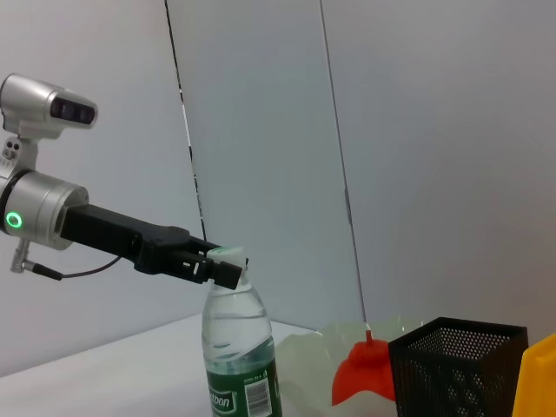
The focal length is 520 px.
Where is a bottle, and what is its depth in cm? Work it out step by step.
Location: (239, 356)
Edge pixels: (202, 337), (271, 329)
Size in pixels = √((271 − 202)² + (337 − 329)²) = 69 px
True size ≈ 6.0 cm
Depth = focal length × true size ÷ size in pixels = 520 × 6.0 ÷ 69 = 45.2 cm
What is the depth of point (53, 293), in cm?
87.1
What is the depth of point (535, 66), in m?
0.484
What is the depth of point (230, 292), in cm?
45.3
